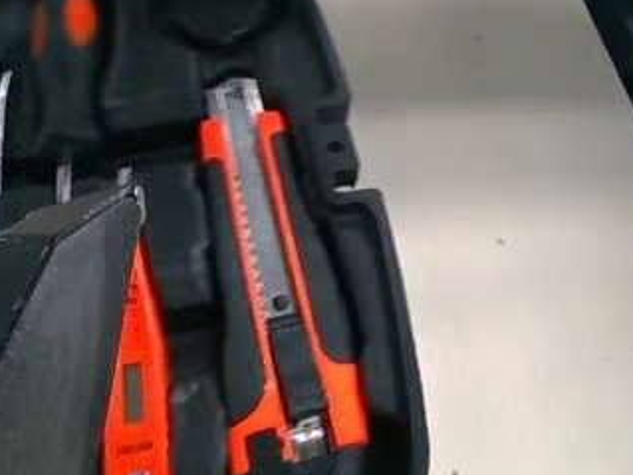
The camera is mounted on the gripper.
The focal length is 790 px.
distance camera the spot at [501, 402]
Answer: about 9.1 inches
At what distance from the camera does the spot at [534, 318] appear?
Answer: about 9.6 inches
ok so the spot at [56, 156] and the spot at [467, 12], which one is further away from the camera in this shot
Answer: the spot at [467, 12]
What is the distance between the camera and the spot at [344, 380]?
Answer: about 8.6 inches
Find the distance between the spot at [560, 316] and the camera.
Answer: about 9.6 inches
